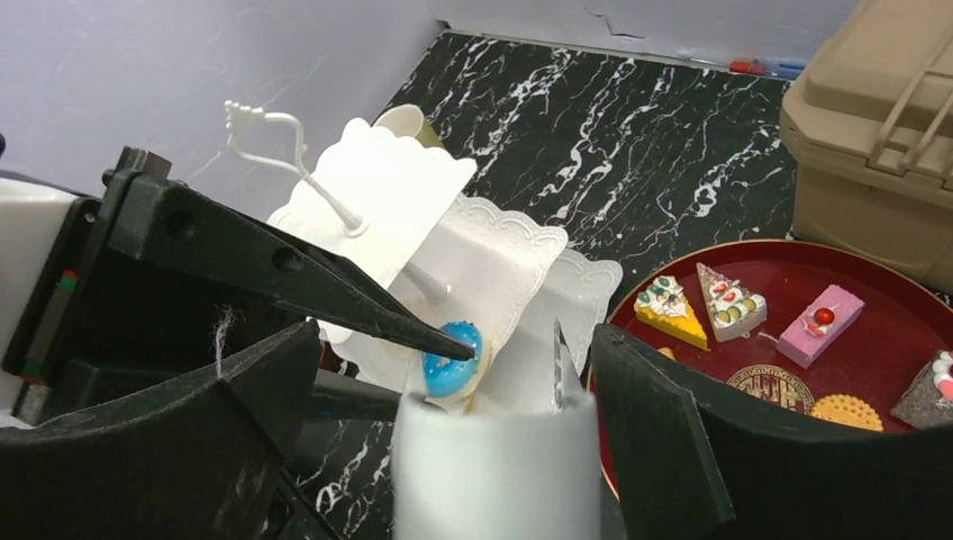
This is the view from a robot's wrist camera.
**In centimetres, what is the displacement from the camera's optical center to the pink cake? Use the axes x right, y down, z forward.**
(28.5, 3.0, 38.7)

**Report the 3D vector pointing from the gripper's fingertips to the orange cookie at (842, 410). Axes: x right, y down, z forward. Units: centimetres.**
(29.8, 9.0, 23.3)

